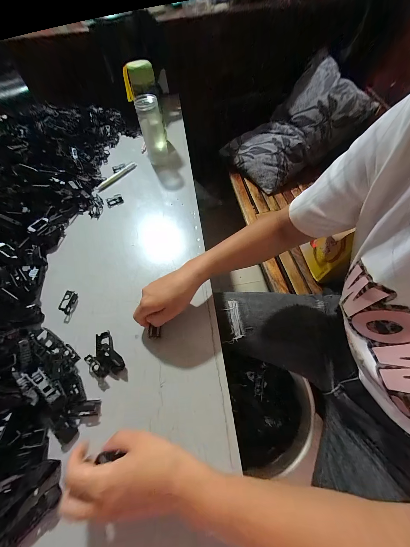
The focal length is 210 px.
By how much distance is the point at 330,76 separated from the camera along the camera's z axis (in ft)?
2.632

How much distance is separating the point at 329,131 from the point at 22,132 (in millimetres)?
1047

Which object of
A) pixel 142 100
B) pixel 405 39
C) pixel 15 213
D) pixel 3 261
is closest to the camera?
pixel 3 261

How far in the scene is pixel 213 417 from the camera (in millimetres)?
280

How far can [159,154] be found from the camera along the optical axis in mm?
635

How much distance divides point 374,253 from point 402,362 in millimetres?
119

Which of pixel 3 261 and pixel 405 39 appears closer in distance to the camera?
pixel 3 261

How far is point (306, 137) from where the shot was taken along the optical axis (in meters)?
0.860

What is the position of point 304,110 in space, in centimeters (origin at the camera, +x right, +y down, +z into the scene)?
(40.5, -66.4, 84.9)

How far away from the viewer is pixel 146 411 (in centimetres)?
28.8

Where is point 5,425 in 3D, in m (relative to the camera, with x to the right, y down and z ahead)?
(-0.242, 0.184, 0.253)

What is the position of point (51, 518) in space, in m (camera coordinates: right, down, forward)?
(-0.173, 0.277, 0.236)

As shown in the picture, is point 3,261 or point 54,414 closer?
point 54,414

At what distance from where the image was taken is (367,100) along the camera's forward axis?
777 millimetres

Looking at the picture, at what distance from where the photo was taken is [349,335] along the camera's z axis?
0.284 meters

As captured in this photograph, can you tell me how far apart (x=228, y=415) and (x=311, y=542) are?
12.5cm

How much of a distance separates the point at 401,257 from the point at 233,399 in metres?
0.459

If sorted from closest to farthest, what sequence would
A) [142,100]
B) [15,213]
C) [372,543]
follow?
[372,543] → [15,213] → [142,100]

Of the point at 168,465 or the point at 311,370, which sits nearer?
the point at 168,465

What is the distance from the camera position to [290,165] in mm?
884

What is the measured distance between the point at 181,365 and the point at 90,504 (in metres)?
0.161

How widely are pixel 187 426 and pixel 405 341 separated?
0.906 feet

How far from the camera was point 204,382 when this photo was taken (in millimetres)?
305
